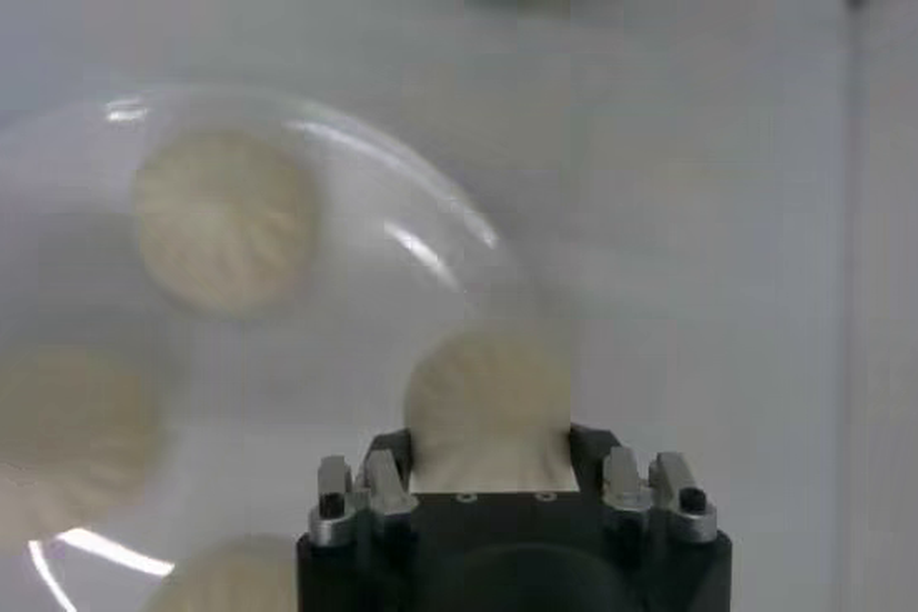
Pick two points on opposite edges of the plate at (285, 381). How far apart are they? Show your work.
Physical size: about 20.5 cm
Edges: (235, 90), (235, 534)
Size in the image = 534 - 90 = 444 px
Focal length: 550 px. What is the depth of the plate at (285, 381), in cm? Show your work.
Distance from the camera = focal length * physical size / size in the image = 550 * 20.5 / 444 = 25.4 cm
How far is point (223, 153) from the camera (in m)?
0.25
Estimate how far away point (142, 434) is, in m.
0.24
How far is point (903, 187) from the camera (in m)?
0.39
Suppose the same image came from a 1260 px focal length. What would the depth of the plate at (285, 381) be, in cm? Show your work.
Distance from the camera = focal length * physical size / size in the image = 1260 * 20.5 / 444 = 58.2 cm
